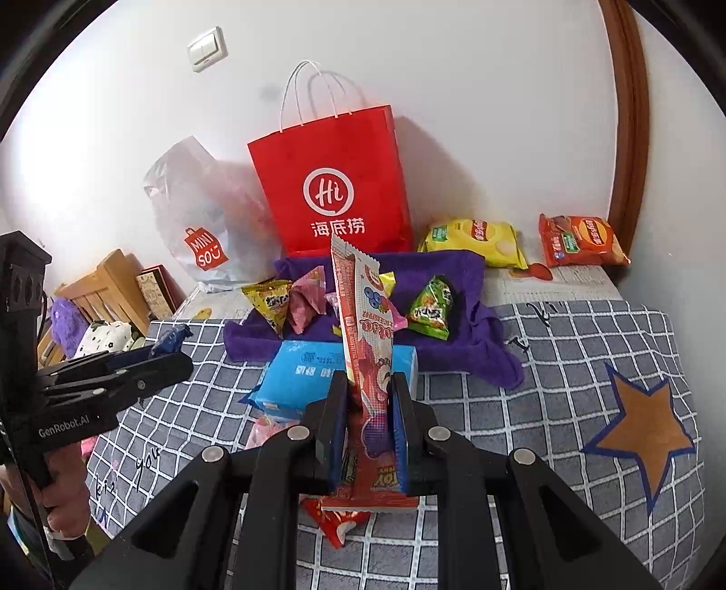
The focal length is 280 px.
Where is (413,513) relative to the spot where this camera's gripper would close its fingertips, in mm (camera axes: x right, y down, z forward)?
(37, 144, 67)

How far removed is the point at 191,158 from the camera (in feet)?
1.169

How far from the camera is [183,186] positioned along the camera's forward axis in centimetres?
36.5

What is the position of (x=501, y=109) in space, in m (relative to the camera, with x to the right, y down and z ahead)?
(0.228, -0.345, 0.352)

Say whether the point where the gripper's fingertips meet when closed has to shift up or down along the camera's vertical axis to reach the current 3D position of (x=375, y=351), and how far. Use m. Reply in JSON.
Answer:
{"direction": "up", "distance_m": 0.020}

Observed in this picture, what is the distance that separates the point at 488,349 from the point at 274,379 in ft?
0.749

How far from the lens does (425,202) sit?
50.3 centimetres

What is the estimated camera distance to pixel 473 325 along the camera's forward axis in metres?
0.316

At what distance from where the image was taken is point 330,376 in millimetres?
263

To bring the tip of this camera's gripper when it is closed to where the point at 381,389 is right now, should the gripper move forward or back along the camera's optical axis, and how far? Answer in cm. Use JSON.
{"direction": "back", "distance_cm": 2.7}

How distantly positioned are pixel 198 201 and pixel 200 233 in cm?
7.1

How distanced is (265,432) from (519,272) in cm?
44.4

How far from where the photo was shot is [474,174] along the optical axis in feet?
1.469

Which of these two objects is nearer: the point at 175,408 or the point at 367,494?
the point at 367,494

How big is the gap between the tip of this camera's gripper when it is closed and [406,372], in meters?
0.131

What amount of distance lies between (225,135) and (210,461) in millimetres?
607

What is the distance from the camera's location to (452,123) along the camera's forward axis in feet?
1.287

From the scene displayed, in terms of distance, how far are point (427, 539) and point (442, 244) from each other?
0.416 m

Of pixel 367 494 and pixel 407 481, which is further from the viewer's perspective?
pixel 367 494

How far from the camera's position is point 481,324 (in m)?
0.307

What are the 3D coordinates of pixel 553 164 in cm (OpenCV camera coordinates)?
(34.9, -27.4, 39.2)

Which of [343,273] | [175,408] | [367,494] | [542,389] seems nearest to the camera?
[367,494]

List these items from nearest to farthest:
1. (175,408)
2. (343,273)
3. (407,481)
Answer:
(407,481)
(343,273)
(175,408)

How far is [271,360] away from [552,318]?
15.48 inches

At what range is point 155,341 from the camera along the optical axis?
0.439m

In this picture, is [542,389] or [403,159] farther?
[403,159]

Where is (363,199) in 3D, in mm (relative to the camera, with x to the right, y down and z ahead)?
(-10, -170, 410)
